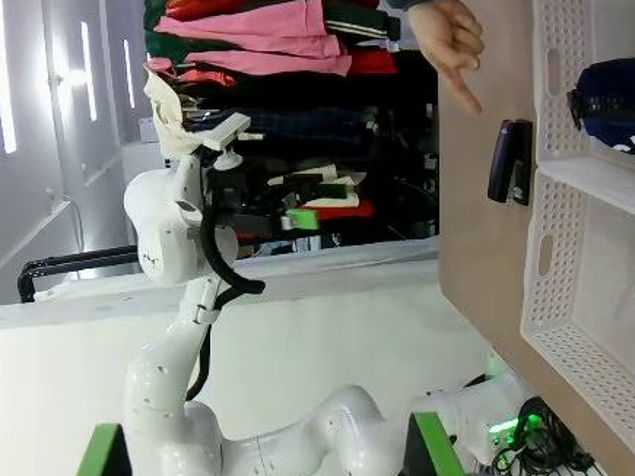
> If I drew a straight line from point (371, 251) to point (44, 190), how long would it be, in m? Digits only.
2.17
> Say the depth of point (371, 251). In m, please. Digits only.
2.30
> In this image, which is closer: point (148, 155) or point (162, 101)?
point (162, 101)
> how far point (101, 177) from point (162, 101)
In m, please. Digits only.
2.79
